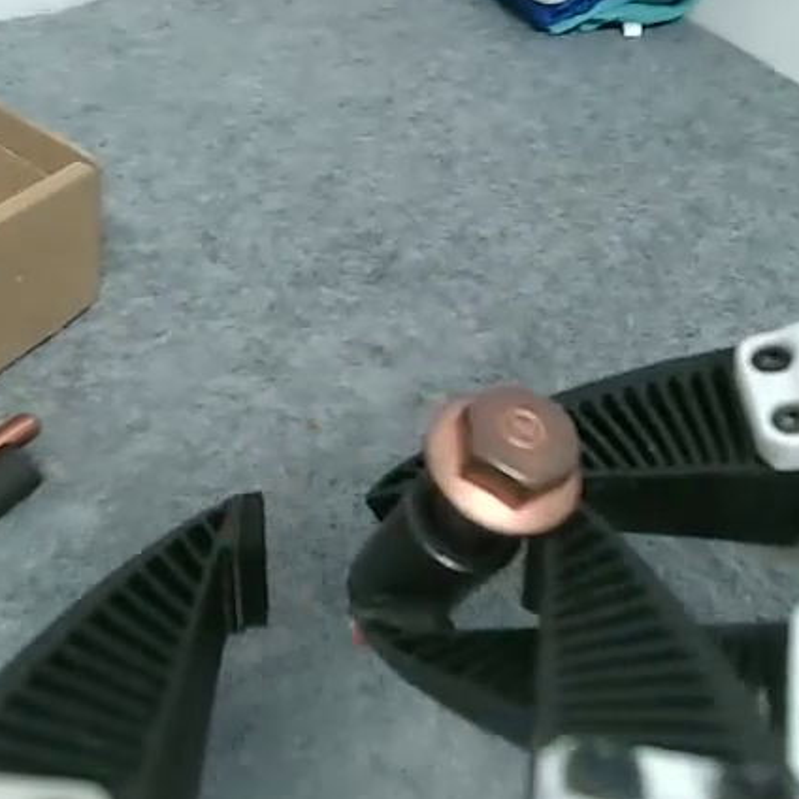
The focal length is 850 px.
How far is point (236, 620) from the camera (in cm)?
11.7
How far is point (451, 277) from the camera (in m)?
0.399
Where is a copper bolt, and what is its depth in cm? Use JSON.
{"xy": [500, 453], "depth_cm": 10.7}
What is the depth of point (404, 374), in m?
0.352
